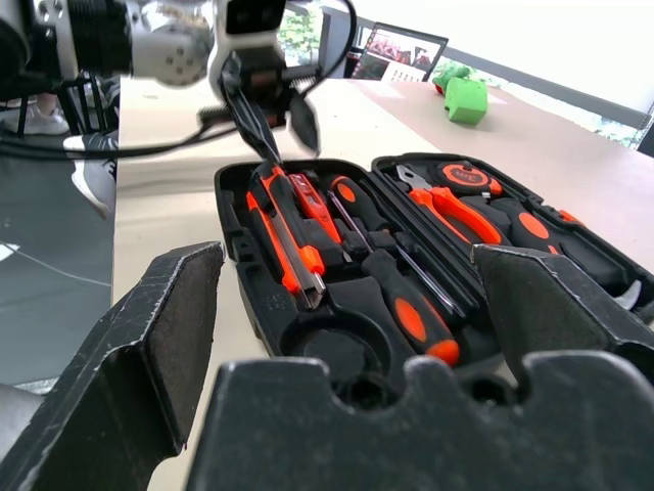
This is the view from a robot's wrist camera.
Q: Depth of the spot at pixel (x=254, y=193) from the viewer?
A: Roughly 31.5 cm from the viewpoint.
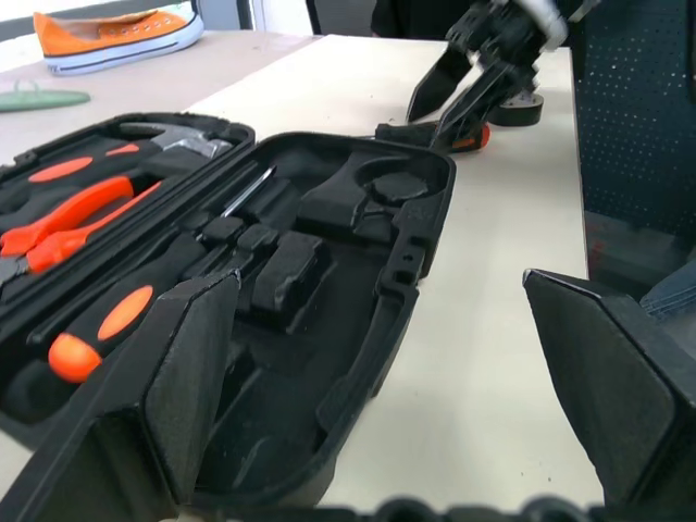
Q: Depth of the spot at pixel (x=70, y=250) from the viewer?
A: Roughly 20.2 cm from the viewpoint.
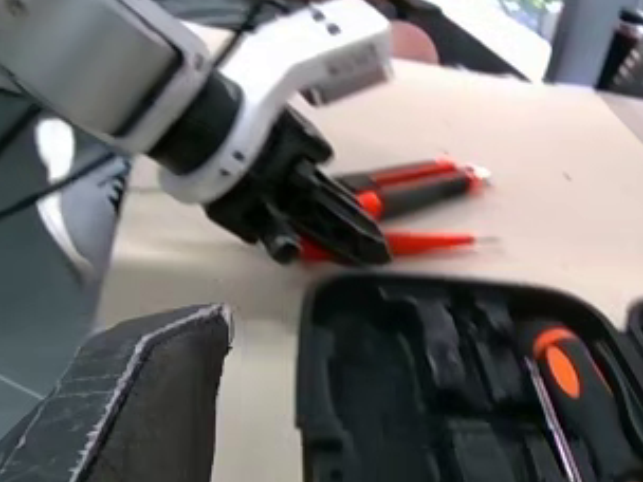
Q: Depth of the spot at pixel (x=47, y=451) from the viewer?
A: Roughly 6.4 cm from the viewpoint.
